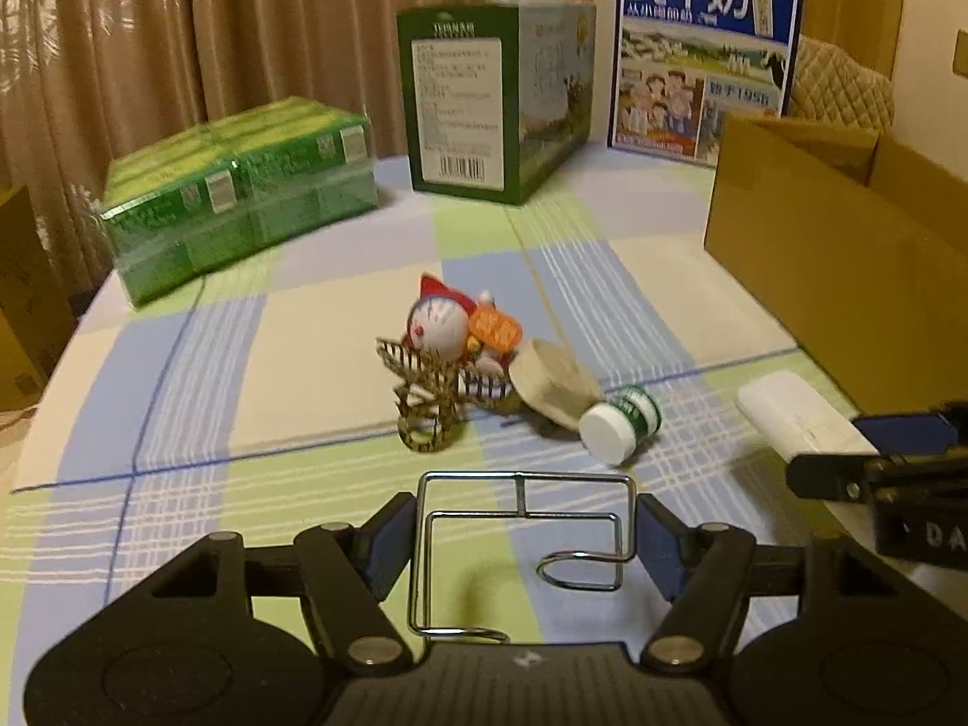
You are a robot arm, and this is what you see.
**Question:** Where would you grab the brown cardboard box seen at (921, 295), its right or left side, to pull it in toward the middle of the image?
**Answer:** Left.

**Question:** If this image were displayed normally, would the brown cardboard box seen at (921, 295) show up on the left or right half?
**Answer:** Right.

